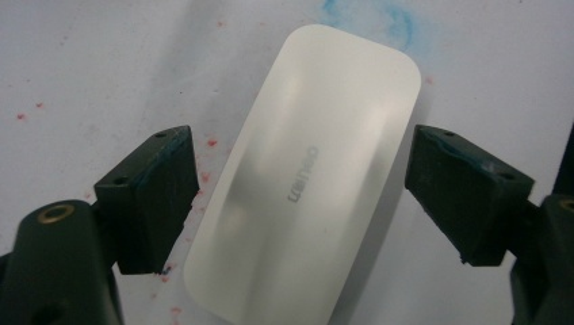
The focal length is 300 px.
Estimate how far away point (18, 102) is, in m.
0.170
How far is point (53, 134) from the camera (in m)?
0.165
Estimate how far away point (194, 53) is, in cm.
16.3
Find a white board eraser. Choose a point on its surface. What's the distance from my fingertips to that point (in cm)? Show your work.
Where the fingertips would meet: at (300, 149), depth ≈ 10.8 cm
White board eraser: at (298, 191), depth ≈ 12.5 cm
Ahead = object depth - fingertip depth = 12.5 - 10.8 = 1.7 cm
Right of the fingertips ≈ 0.0 cm
Down from the fingertips ≈ 1.7 cm
Straight-line distance = √(ahead² + right² + down²) = √(1.7² + 0.0² + 1.7²) = 2.4 cm
